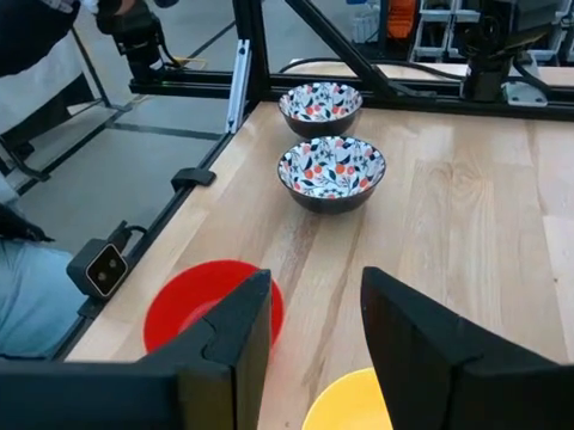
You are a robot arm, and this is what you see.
Measured against the red bowl at 195,290, does the yellow bowl at 349,405 sit left or right in the frame?

right

Looking at this image, would you say the mosaic bowl at 330,171 sits within 73 cm of the gripper's fingertips in a direct line? Return a boolean.

true

Within the camera frame, is the yellow bowl at 349,405 situated up or down from the mosaic bowl at 330,171?

down

The yellow bowl at 349,405 is fixed. To meet it, should the mosaic bowl at 330,171 go farther from the camera or closer to the camera? Reply with one of those two words.

closer

Answer up or down. In the frame, which way is the mosaic bowl at 330,171 from the red bowl at 195,290?

up

